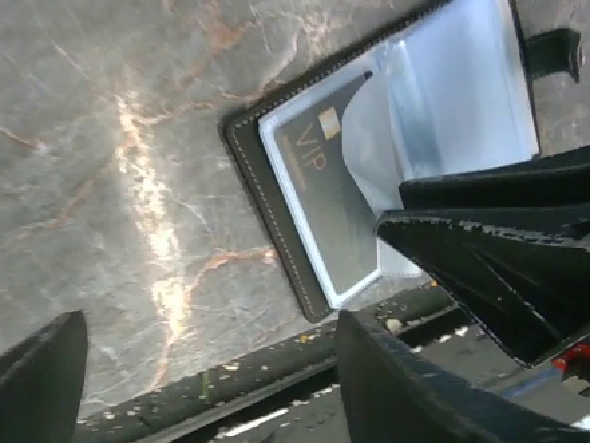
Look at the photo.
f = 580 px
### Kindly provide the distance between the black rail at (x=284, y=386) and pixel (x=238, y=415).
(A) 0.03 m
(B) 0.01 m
A

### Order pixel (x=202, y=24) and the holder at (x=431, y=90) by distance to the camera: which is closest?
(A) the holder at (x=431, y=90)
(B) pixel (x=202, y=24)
B

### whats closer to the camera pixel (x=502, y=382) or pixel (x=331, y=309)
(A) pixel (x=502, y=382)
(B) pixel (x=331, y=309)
B

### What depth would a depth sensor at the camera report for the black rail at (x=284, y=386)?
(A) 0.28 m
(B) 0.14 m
A

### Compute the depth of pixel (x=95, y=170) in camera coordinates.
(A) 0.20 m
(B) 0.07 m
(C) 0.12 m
A

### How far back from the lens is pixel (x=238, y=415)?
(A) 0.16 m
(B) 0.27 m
B

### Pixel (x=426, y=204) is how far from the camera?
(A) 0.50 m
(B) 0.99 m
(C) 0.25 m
C

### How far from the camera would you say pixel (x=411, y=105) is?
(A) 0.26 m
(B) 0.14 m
A

